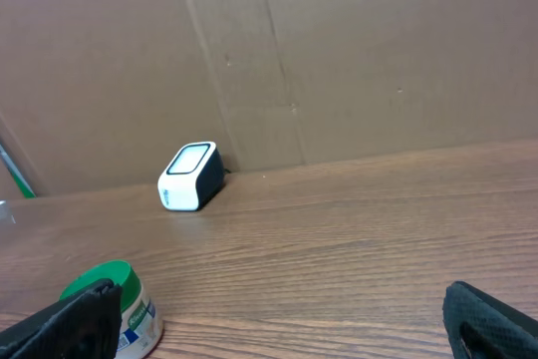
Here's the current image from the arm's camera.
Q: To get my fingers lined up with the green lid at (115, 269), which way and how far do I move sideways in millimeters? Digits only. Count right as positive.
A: -173
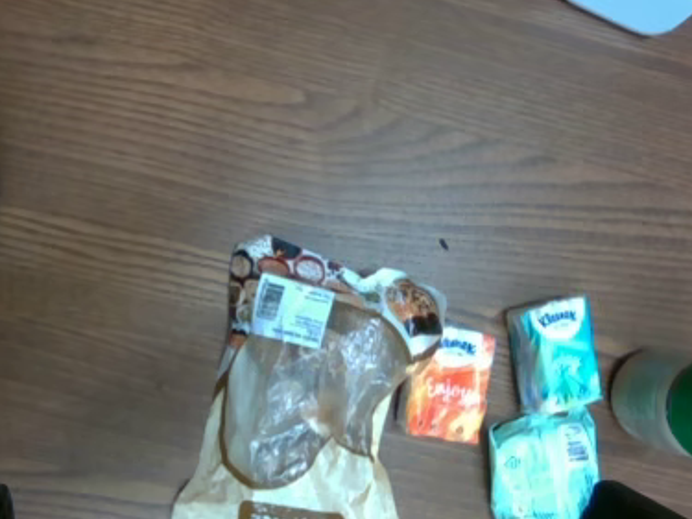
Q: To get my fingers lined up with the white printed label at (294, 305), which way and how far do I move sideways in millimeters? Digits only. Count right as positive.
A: 2
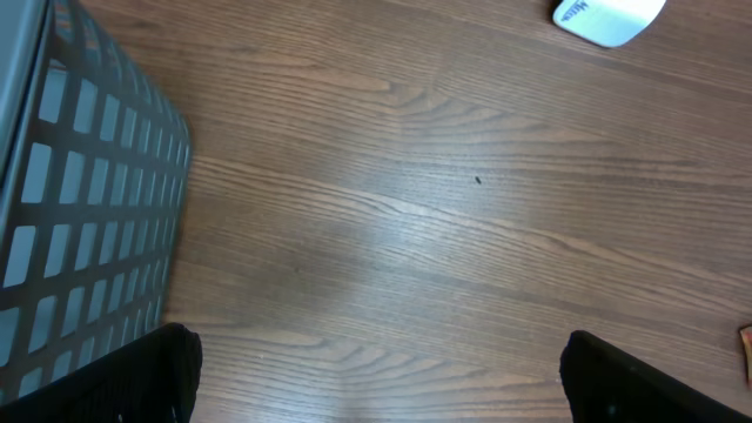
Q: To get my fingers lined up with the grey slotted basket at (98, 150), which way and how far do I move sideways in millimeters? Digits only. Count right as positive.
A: -156
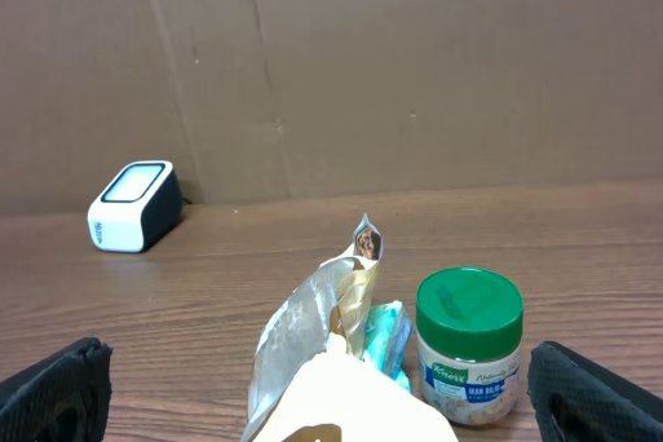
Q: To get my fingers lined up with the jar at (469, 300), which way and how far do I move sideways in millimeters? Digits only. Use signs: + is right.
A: 87
